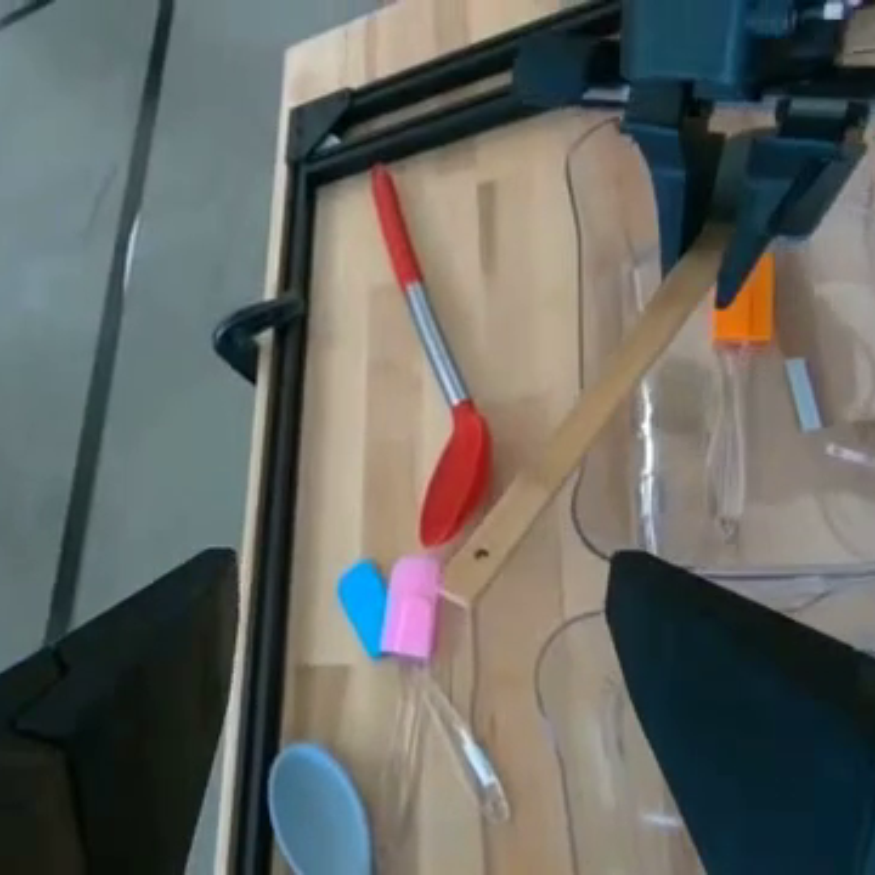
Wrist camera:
How far to the left or right of where the gripper is pointing is the wooden utensil seen at [603, 416]? Answer in a sentence.
Answer:
My estimate is 0.086 meters to the right.
What depth would a depth sensor at the camera report for the wooden utensil seen at [603, 416]? Answer in a sentence.
Answer:
I'd say 0.305 meters.
